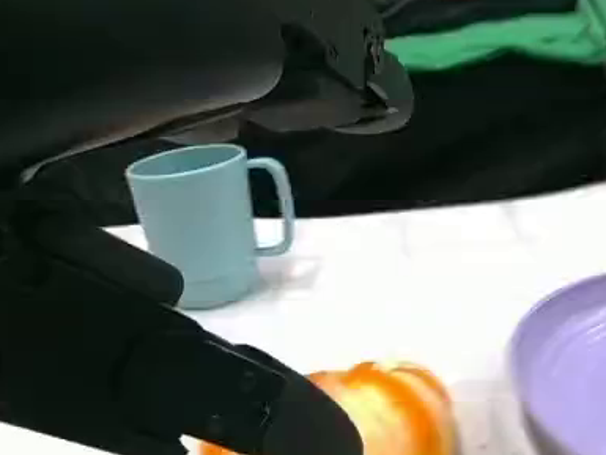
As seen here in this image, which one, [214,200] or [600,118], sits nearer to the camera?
[214,200]

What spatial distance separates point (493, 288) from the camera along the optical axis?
1.304 feet

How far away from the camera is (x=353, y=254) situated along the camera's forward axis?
0.477 meters

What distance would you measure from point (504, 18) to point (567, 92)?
0.274 m

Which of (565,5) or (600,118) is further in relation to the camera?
(565,5)

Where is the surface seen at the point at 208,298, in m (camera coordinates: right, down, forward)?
(-0.063, 0.048, 0.412)

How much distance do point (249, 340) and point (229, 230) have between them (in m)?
0.078

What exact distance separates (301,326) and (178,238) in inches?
3.80

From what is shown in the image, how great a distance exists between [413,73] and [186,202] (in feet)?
1.362

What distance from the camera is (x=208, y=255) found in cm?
40.3

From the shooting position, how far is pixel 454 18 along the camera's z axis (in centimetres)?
98.3

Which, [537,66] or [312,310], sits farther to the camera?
[537,66]

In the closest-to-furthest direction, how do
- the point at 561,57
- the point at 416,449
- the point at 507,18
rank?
1. the point at 416,449
2. the point at 561,57
3. the point at 507,18

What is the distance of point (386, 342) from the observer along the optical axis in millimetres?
352

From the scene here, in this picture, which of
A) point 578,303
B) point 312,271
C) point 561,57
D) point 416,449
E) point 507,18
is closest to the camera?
point 416,449

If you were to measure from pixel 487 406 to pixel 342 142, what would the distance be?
46.7 cm

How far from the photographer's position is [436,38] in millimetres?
814

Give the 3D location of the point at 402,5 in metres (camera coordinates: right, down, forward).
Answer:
(0.169, -0.381, 1.079)

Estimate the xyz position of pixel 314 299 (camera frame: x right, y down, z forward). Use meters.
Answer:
(0.007, 0.048, 0.411)

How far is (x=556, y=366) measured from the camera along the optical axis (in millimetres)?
294

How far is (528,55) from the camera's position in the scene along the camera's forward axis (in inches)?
28.37

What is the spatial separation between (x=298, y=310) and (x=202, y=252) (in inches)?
2.85

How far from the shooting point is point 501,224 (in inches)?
19.65
